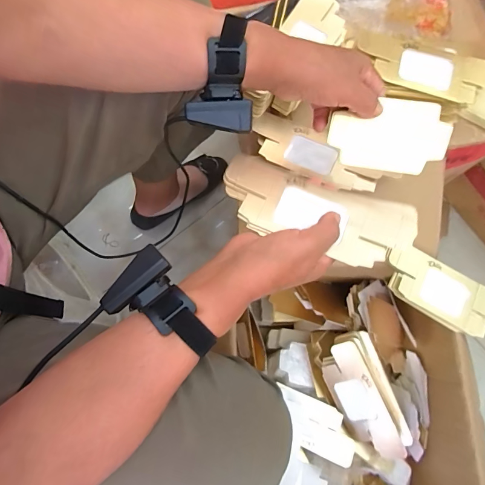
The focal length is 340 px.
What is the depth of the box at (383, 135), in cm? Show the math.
Opposite edges: (328, 128), (448, 142)
True size ~ 14.2 cm
Apparent size = sqrt((448 - 328)**2 + (142 - 128)**2) = 121 px
Distance = focal length * true size / apparent size = 340 * 14.2 / 121 = 39.9 cm
